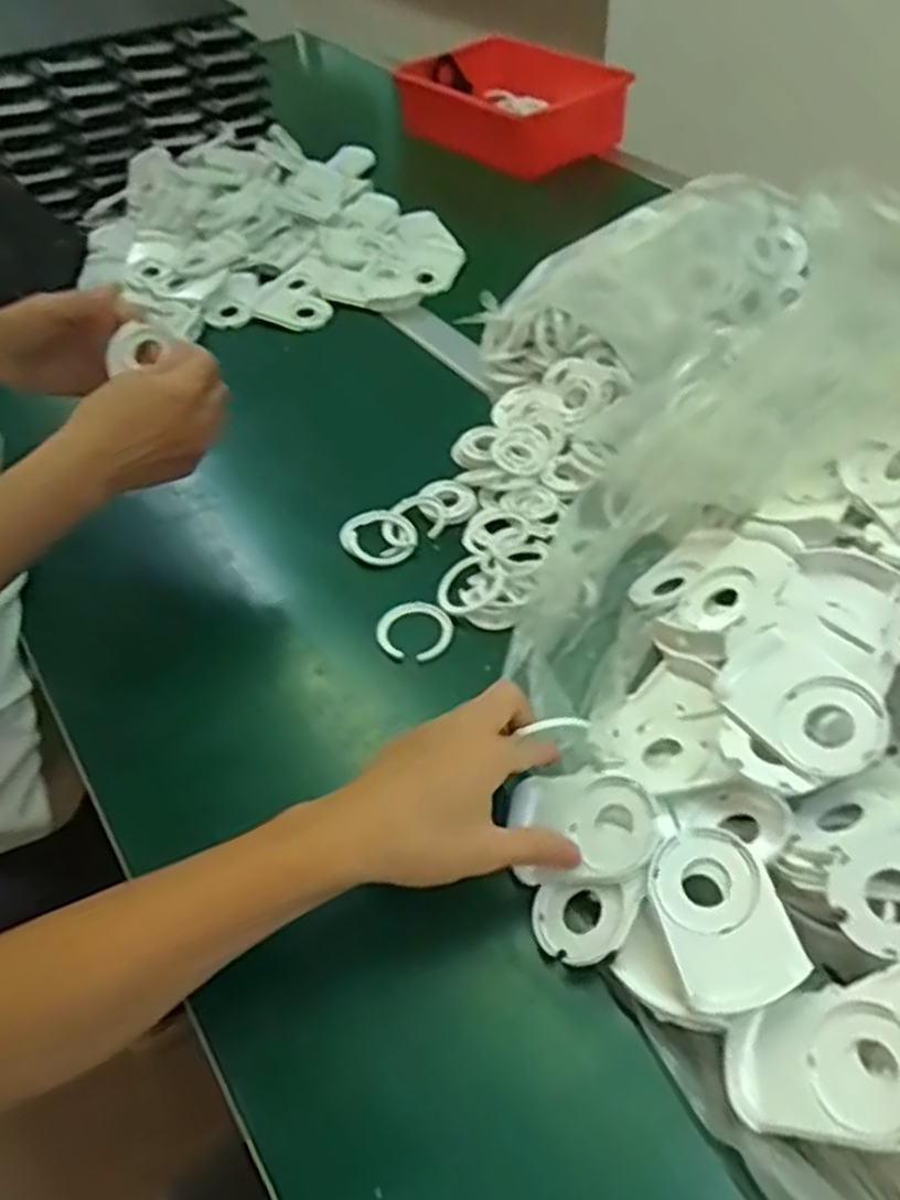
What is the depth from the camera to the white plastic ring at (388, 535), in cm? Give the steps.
Edges: (338, 538), (418, 538)
Real size parallel to the image plane ~ 6.2 cm
Apparent size = 418 - 338 = 80 px
Focal length ~ 850 px
Distance = focal length * real size / apparent size = 850 * 6.2 / 80 = 65.9 cm
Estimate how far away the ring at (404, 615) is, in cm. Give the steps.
Edges: (375, 631), (454, 631)
Real size parallel to the image plane ~ 5.6 cm
Apparent size = 454 - 375 = 79 px
Distance = focal length * real size / apparent size = 850 * 5.6 / 79 = 60.3 cm
